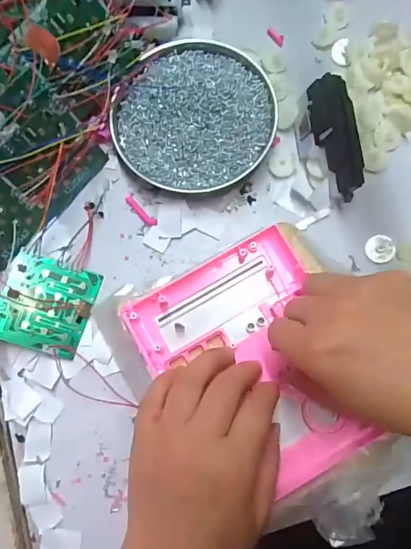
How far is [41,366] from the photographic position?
13.09 inches

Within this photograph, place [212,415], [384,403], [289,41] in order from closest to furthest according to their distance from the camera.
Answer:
[384,403], [212,415], [289,41]

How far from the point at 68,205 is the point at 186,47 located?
17.0 cm

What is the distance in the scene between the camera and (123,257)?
350 mm

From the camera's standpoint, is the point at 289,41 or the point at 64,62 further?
the point at 289,41

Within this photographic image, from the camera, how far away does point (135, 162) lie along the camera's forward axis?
0.348m

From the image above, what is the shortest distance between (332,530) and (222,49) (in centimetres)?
38.7

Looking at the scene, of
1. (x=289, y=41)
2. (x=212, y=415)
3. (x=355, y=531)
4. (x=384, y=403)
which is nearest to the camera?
(x=384, y=403)

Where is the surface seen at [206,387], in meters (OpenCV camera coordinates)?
(0.001, 0.070, 0.256)

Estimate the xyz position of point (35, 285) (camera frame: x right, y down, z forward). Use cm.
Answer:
(-13.5, 0.8, 33.0)

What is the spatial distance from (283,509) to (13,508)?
196mm

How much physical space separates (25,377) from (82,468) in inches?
3.32

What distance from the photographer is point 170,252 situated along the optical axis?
0.350 meters

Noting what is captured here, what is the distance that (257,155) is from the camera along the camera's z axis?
0.340m

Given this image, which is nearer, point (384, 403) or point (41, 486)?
point (384, 403)

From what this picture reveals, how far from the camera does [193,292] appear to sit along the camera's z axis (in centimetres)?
31.3

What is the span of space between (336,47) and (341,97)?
75mm

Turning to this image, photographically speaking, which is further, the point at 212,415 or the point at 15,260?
the point at 15,260

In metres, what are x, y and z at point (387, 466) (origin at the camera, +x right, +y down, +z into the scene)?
(0.127, 0.135, 0.291)

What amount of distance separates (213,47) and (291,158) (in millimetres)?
120

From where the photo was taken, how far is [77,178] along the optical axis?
13.83 inches

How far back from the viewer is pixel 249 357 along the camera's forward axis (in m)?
0.301

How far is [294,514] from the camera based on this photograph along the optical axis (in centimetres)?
27.9
